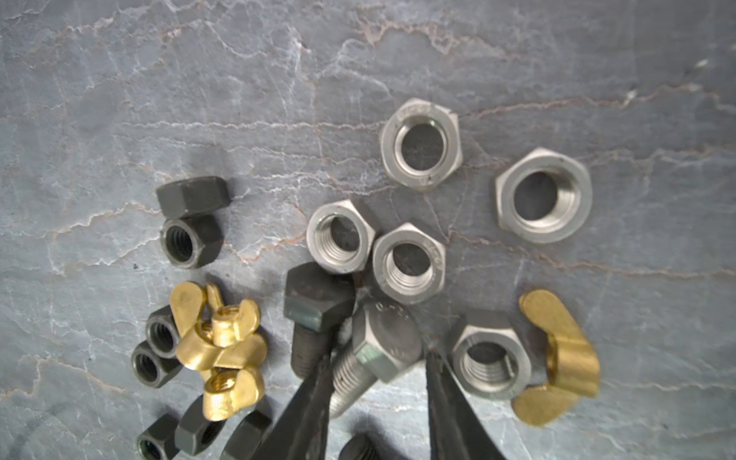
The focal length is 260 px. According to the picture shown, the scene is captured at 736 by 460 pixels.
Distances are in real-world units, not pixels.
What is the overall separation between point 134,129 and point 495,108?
0.499 feet

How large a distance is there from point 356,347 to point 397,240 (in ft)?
0.11

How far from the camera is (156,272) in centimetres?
13.6

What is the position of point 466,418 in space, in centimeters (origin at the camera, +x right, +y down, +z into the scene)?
(2.5, 4.4, 6.7)

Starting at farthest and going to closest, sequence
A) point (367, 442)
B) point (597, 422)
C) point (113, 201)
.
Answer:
point (113, 201)
point (367, 442)
point (597, 422)

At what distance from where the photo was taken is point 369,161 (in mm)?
94

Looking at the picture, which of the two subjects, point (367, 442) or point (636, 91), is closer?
point (636, 91)

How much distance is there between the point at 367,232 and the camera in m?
0.09

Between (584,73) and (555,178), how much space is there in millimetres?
28

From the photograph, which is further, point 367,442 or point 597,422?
point 367,442

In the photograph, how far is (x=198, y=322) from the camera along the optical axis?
0.12m

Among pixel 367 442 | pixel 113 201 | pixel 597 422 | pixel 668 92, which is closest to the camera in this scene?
pixel 668 92

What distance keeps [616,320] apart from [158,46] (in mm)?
195

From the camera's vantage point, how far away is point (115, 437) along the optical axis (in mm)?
177

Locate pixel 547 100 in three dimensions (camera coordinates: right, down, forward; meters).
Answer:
(0.053, -0.036, 0.076)

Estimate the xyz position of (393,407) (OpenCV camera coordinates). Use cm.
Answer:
(1.1, 7.0, 11.3)

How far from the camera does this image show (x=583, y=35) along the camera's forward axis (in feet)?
0.23

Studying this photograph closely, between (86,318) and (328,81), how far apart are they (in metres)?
0.19

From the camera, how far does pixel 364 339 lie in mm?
84

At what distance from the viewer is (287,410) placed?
2.79 inches

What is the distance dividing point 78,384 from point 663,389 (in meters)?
0.30

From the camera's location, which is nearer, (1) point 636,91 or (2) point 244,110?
(1) point 636,91

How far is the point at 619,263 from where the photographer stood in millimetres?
80
